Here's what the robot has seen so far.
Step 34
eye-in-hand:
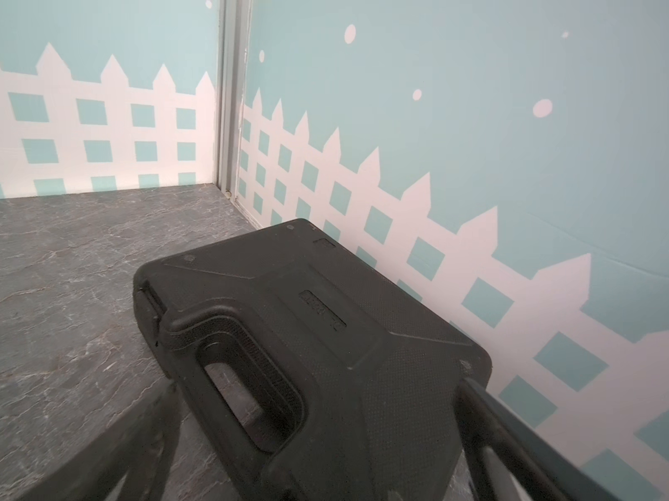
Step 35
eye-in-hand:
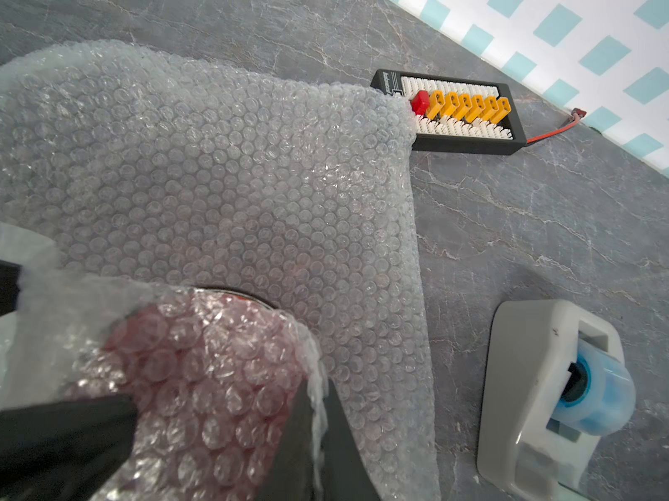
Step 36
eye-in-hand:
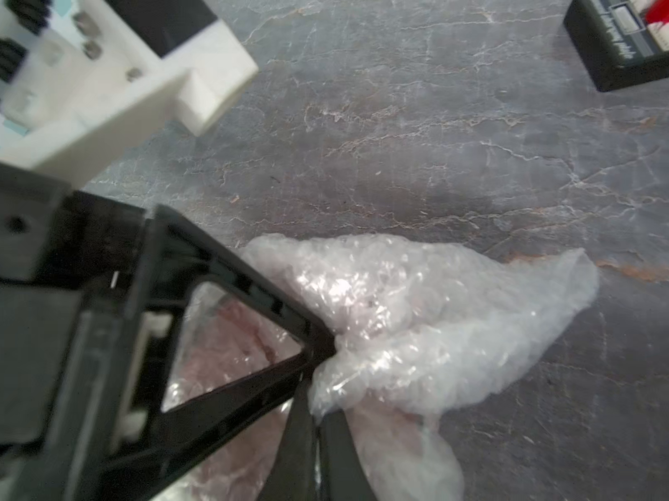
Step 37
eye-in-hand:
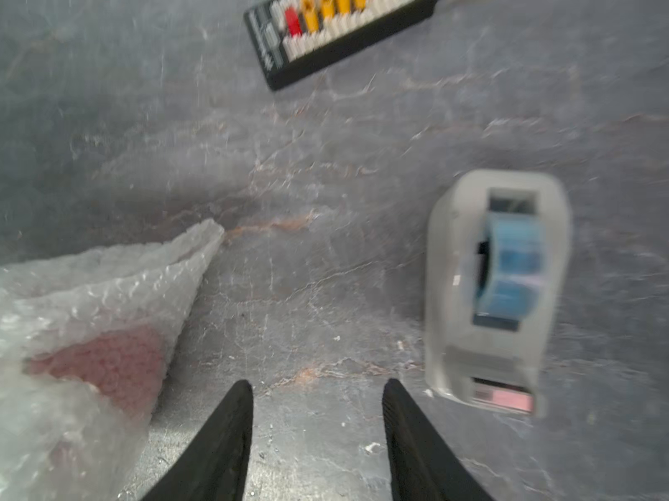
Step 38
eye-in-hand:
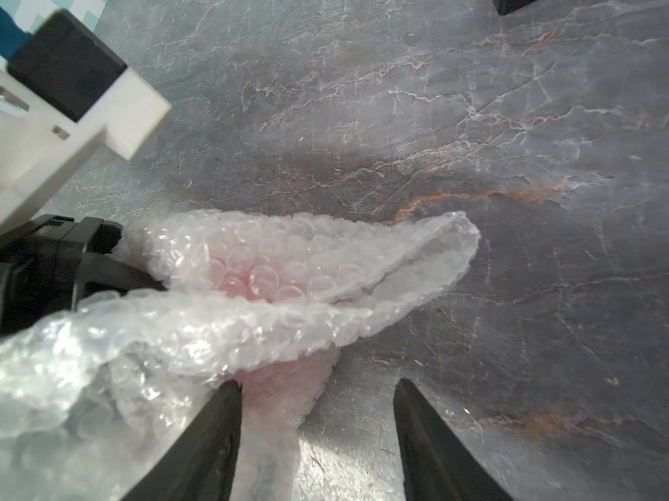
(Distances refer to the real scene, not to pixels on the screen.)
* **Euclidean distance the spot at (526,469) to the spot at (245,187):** 0.233 m
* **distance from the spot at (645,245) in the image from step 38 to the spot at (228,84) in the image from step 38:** 0.314 m
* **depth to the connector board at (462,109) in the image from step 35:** 0.261 m
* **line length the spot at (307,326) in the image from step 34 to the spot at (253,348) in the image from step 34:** 0.038 m
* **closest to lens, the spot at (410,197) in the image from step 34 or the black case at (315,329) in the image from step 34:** the black case at (315,329) in the image from step 34
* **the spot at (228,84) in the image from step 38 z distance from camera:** 0.267 m
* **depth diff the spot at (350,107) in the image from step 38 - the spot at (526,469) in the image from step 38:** 0.076 m
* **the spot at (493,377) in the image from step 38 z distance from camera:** 0.141 m
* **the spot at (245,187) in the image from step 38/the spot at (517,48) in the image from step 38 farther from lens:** the spot at (245,187) in the image from step 38
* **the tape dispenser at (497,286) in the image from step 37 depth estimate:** 0.131 m
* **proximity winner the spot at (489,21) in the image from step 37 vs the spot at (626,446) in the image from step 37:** the spot at (626,446) in the image from step 37
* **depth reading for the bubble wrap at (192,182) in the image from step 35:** 0.174 m
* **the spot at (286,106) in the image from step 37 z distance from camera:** 0.231 m
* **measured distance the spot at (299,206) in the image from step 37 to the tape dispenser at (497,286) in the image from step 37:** 0.139 m
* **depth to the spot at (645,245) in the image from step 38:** 0.131 m
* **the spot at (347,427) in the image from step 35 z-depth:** 0.074 m
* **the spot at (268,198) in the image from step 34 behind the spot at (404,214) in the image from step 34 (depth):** 0.171 m
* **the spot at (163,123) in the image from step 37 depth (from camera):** 0.245 m
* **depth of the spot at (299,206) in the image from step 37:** 0.214 m
